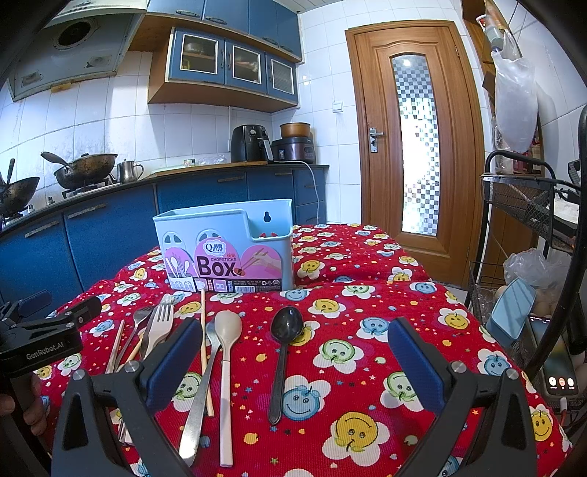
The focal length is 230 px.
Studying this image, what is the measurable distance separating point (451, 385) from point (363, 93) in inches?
67.15

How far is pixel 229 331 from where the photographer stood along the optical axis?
193 millimetres

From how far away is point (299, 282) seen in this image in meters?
0.335

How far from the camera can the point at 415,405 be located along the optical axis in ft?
0.352

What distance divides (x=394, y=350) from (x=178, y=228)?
270mm

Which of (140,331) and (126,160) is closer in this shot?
(140,331)

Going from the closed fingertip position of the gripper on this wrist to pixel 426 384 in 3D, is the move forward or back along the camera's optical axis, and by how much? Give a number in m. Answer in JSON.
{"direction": "back", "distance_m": 0.067}

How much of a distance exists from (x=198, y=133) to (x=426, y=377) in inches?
63.36

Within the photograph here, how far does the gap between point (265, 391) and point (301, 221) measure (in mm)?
1381

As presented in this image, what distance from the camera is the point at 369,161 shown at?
4.556 feet

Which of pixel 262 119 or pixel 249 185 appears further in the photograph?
pixel 262 119

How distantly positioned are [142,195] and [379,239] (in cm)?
78.4

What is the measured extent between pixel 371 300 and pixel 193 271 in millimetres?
225

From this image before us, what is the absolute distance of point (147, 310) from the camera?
22.3 centimetres

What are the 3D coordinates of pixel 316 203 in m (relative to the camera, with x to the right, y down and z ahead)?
(0.157, -0.370, 1.583)

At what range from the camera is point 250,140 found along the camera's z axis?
1235 millimetres

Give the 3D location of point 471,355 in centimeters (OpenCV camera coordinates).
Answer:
(14.9, 8.4, 13.1)

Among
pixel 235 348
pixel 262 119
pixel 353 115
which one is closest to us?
pixel 235 348

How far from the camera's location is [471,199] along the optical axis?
1043mm

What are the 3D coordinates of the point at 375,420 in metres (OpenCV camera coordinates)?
(0.050, 0.102, 0.104)

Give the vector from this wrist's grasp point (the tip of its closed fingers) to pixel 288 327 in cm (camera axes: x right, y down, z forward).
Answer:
(-0.6, 2.8, 6.2)

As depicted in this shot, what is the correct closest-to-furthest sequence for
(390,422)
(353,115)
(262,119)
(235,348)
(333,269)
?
(390,422) < (235,348) < (333,269) < (353,115) < (262,119)

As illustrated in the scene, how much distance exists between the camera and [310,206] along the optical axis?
1.526m

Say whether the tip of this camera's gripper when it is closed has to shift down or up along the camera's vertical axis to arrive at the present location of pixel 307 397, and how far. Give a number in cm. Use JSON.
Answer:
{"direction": "down", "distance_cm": 5.8}

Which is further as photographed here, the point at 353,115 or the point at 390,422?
the point at 353,115

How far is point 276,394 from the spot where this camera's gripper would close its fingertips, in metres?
0.059

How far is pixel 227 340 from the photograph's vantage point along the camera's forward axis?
0.600 ft
